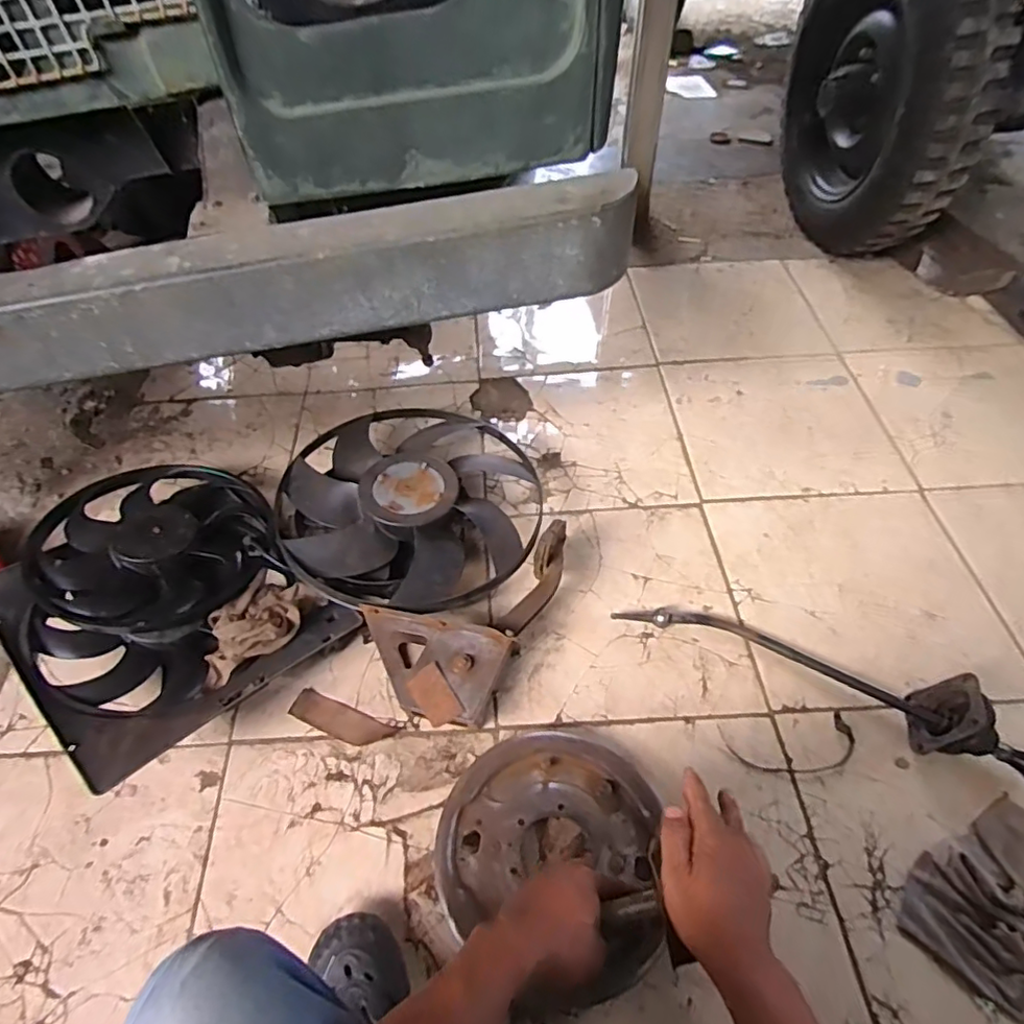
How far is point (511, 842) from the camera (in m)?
0.741
